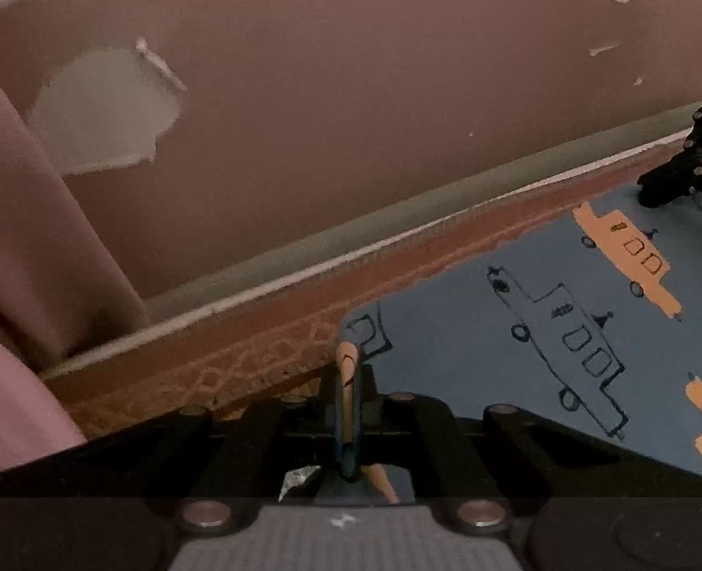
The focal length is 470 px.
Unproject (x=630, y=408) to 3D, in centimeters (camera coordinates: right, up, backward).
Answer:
(12.5, -5.7, -17.8)

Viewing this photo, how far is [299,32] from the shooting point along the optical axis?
0.189 metres

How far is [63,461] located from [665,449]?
0.214 m

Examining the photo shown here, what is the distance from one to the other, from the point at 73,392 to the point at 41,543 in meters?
0.168

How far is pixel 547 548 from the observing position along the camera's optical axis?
49mm

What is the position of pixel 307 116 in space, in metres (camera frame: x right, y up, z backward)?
(-0.021, 0.083, -0.220)

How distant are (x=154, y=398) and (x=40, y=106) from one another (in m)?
0.137

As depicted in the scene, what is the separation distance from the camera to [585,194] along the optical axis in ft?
0.890

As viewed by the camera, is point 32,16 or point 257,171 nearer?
point 32,16

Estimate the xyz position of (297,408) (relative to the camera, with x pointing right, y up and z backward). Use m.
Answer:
(-0.012, -0.028, -0.105)

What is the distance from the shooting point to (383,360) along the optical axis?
0.654ft

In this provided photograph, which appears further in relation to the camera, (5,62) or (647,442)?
(647,442)

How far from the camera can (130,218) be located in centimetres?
20.9

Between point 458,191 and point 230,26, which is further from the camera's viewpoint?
point 458,191

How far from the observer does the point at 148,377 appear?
0.648ft

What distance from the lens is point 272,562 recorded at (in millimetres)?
50

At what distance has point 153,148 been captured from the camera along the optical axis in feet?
0.635

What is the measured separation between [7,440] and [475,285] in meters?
0.212

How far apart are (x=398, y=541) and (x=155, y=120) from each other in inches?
7.58

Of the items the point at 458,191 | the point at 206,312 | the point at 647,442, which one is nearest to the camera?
the point at 647,442

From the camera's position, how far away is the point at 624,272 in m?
0.227

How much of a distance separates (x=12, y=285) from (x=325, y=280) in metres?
0.148

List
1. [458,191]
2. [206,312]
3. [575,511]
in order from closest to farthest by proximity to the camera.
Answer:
1. [575,511]
2. [206,312]
3. [458,191]
